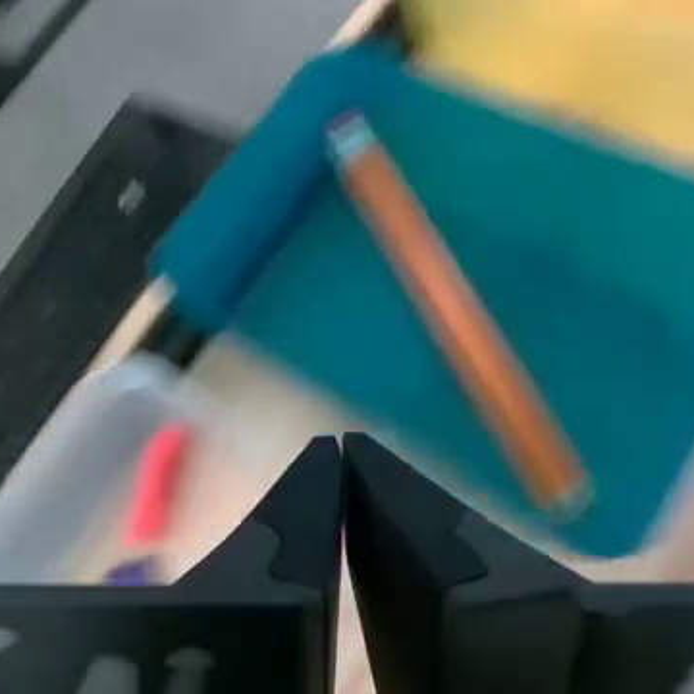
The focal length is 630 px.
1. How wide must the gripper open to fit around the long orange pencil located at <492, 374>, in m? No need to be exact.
0.02 meters.
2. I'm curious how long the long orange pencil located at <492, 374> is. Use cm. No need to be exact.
18 centimeters.
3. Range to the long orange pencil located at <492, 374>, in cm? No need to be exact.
24 centimeters.
